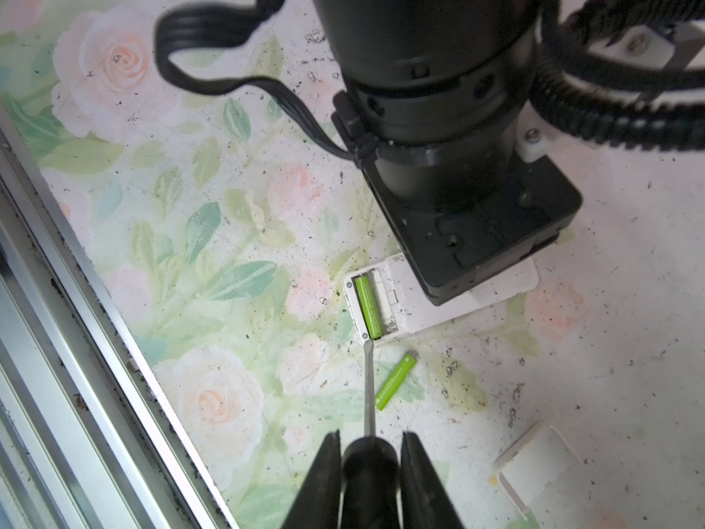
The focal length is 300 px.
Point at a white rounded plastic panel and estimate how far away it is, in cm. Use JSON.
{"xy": [531, 461], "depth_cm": 21.6}
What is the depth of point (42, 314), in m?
0.23
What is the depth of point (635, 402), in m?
0.23
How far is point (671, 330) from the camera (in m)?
0.23
